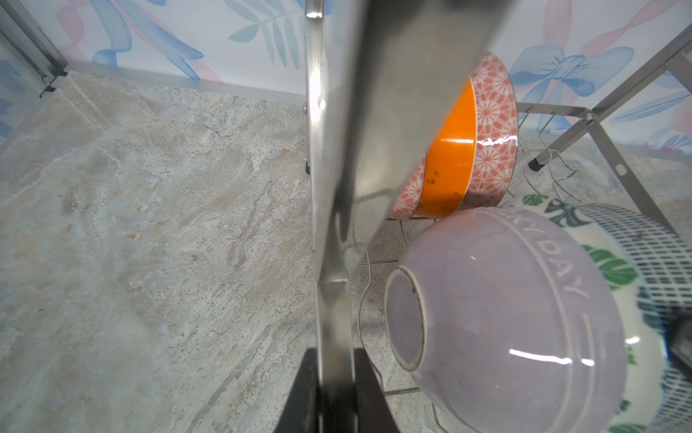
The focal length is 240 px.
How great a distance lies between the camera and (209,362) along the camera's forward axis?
7.79 inches

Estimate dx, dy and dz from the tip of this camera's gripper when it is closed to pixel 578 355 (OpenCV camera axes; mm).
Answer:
(87, -6, -6)

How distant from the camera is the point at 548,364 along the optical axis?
3.54 inches

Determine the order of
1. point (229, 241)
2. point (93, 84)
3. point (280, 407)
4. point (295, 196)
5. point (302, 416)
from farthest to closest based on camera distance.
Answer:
1. point (93, 84)
2. point (295, 196)
3. point (229, 241)
4. point (280, 407)
5. point (302, 416)

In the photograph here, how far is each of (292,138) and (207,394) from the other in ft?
0.841

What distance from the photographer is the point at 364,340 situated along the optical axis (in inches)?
8.65

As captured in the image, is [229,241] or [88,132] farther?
[88,132]

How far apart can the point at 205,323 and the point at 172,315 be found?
0.095 ft

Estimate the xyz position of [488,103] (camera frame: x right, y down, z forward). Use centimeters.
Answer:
(8.4, -6.3, 13.8)

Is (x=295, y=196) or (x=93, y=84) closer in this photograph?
(x=295, y=196)

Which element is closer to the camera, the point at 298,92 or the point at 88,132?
the point at 88,132

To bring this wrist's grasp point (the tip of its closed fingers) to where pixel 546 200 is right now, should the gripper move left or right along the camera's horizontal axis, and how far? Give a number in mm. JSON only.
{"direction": "right", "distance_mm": 110}

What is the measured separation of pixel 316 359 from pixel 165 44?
0.414 m

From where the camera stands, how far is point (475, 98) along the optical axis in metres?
0.138

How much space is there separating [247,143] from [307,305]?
0.193 meters

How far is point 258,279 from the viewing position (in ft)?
0.754

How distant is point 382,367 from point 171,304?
0.191 meters

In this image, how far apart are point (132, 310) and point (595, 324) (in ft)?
0.977

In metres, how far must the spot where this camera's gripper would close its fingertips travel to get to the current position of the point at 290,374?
0.133

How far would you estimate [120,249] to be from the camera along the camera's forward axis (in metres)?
0.225

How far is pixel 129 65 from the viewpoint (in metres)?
0.339

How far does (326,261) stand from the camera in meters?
0.084

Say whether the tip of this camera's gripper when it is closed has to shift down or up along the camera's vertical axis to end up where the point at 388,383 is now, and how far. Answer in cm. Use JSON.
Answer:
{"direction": "down", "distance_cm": 7.8}

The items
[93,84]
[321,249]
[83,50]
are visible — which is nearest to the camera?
[321,249]

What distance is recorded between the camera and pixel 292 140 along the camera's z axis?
304mm

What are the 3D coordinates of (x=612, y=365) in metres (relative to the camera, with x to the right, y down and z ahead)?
(0.099, 0.048, 0.088)

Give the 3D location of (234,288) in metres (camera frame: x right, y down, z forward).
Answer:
(-0.098, 0.057, 0.224)
